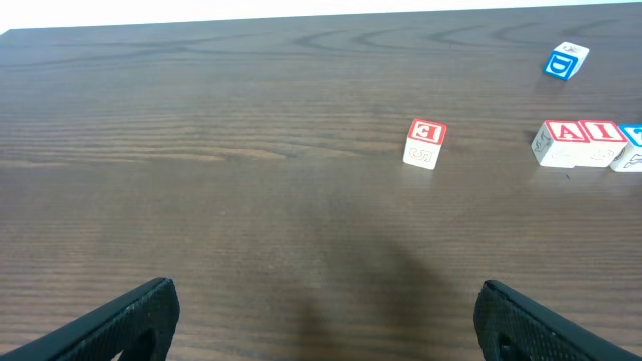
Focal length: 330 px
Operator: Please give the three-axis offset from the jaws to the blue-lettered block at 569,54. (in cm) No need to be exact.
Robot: It needs 28cm to the right, 4cm up and 33cm forward.
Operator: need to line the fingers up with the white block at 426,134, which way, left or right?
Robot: I'd say right.
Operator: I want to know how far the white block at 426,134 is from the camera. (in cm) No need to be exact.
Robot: Roughly 29cm from the viewpoint.
